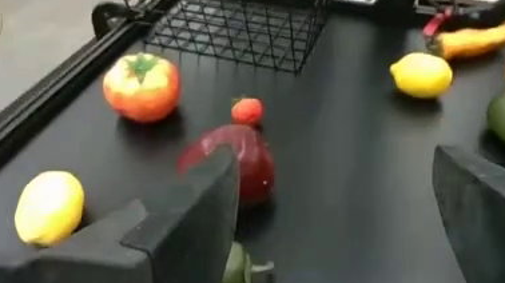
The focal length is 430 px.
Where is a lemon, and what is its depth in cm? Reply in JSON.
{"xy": [421, 71], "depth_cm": 51.2}
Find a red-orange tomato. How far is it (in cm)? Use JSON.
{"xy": [142, 80], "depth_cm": 45.4}
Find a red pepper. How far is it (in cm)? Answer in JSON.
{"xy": [249, 150], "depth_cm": 36.7}
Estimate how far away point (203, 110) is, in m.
0.505
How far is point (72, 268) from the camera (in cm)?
4.1
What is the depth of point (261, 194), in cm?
37.6
